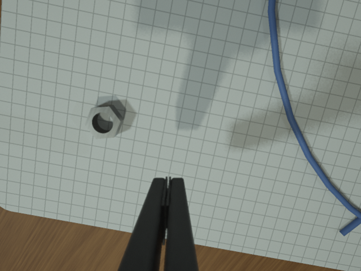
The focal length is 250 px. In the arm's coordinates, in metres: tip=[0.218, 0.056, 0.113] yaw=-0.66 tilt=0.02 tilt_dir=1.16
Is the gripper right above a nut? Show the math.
Nut: at (95, 126)
Spot straight below the gripper: (172, 161)
Offset right in the picture ≈ -0.048 m
Offset up in the picture ≈ 0.025 m
Picture right, in the arm's axes = (cos(yaw), sin(yaw)) = (cos(-0.66), sin(-0.66)) = (0.790, -0.613)
Picture up, in the arm's axes = (-sin(yaw), cos(yaw)) = (0.613, 0.790)
Move = offset right × picture right + offset up × picture up = -0.048 × (0.790, -0.613) + 0.025 × (0.613, 0.790) = (-0.023, 0.049) m
Goal = tip + move = (0.218, 0.056) + (-0.023, 0.049) = (0.195, 0.105) m
Distance to move = √((-0.023)² + 0.049²) = 0.054 m
Lined up (within 0.02 m)? 0.054 ≥ 0.02, so no
